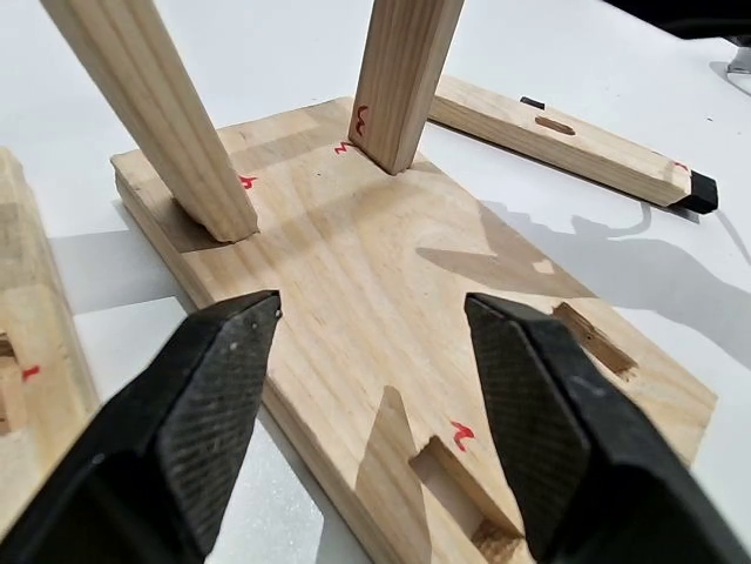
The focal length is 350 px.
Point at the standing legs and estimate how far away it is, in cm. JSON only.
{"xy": [405, 69], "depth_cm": 15.6}
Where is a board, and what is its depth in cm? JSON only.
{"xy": [353, 270], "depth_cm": 14.5}
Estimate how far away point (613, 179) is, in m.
0.258
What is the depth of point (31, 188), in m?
0.160
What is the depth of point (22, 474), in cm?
9.2
